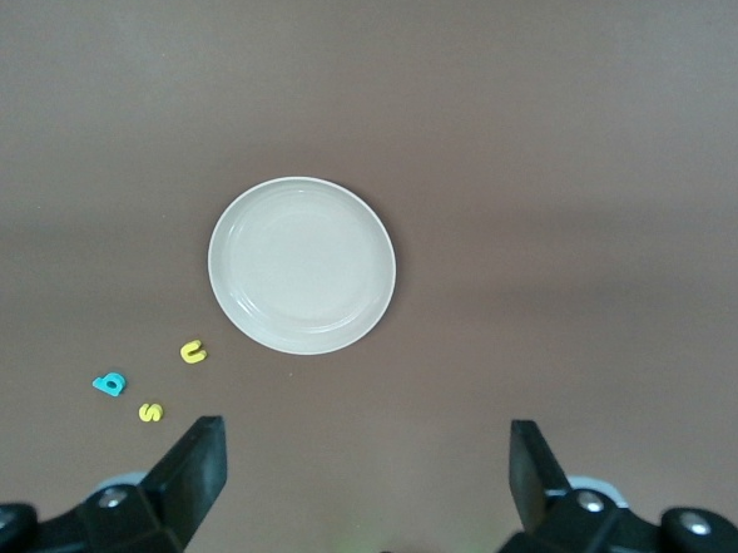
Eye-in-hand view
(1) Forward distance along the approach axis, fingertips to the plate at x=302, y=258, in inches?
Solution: Estimated 14.7 inches.
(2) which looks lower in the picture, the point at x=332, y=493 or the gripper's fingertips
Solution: In the picture, the point at x=332, y=493 appears lower than the gripper's fingertips.
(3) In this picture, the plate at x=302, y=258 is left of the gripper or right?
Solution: I'm going with left.
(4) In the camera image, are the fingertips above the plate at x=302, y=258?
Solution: No.
